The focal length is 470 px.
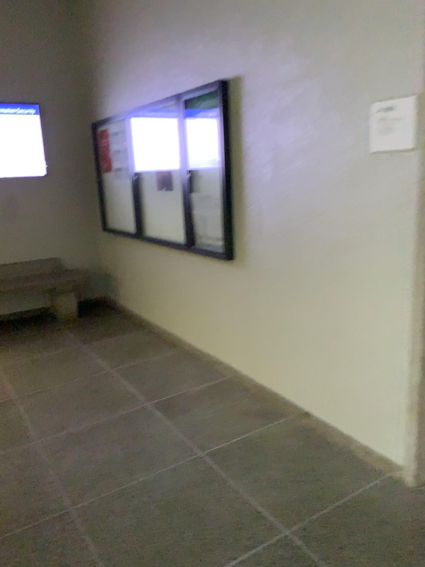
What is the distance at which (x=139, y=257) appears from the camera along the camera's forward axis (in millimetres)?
4559

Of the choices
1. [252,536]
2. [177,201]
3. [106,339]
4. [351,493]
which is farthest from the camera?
[106,339]

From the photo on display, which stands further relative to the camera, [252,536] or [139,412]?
[139,412]

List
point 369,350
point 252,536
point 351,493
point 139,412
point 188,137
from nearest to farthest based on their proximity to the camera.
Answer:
point 252,536, point 351,493, point 369,350, point 139,412, point 188,137

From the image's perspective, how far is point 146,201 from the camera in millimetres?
4215

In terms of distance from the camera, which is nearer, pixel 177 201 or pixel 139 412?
pixel 139 412

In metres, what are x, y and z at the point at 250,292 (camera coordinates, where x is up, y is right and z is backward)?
(-0.10, 0.25, -3.08)

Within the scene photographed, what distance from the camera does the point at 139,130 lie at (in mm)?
4086

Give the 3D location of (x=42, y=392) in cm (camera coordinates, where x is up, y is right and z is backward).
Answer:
(-80, -118, -326)

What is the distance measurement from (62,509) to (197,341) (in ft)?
6.09

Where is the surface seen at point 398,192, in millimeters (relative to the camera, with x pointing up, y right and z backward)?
(359, 793, -1995)

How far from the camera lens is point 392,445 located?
2230 millimetres

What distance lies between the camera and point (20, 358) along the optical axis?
3.89 metres

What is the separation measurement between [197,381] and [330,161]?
1.80 metres

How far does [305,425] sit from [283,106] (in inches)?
69.9

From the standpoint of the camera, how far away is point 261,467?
7.64ft

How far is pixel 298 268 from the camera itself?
2623mm

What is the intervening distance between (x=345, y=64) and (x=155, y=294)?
9.01ft

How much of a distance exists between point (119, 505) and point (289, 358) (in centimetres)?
125

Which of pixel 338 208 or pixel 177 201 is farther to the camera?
pixel 177 201

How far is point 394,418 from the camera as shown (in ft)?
7.23

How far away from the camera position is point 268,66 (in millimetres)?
2580

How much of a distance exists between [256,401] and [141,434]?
30.1 inches
